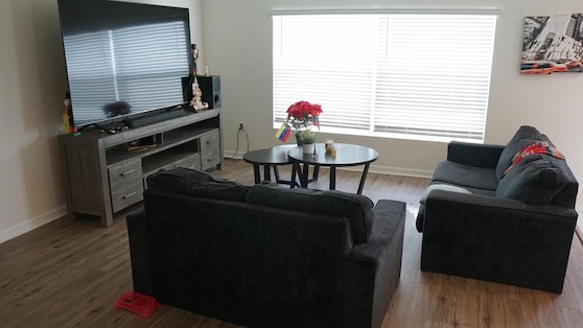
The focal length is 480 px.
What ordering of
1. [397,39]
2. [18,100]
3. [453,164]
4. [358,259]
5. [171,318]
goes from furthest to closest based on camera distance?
[397,39]
[453,164]
[18,100]
[171,318]
[358,259]

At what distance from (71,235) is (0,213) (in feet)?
1.76

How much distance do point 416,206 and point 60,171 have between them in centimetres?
325

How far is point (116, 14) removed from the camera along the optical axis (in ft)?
13.9

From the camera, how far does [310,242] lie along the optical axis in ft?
7.55

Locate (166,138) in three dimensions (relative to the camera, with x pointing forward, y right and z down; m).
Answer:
(5.06, -1.32, -0.27)

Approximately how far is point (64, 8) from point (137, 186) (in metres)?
1.57

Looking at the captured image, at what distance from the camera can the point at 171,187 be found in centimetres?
260

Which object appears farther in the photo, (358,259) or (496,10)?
(496,10)

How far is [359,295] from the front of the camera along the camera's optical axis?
2295 millimetres

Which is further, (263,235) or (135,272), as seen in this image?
(135,272)

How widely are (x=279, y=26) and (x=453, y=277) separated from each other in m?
3.83

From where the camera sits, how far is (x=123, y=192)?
4.16 metres

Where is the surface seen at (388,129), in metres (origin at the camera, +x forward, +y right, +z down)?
(5.73, 1.16, -0.42)

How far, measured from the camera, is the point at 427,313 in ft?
9.15

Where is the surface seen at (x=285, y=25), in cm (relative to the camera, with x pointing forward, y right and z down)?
(585, -7, -169)

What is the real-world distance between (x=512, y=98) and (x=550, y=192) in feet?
7.95

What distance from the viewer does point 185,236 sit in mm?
2588

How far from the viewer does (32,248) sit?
11.9ft

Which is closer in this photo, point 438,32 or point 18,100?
point 18,100

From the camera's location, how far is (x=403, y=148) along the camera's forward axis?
220 inches

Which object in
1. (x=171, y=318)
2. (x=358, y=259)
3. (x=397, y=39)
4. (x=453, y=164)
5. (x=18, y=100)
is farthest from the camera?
(x=397, y=39)

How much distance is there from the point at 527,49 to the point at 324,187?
250 cm
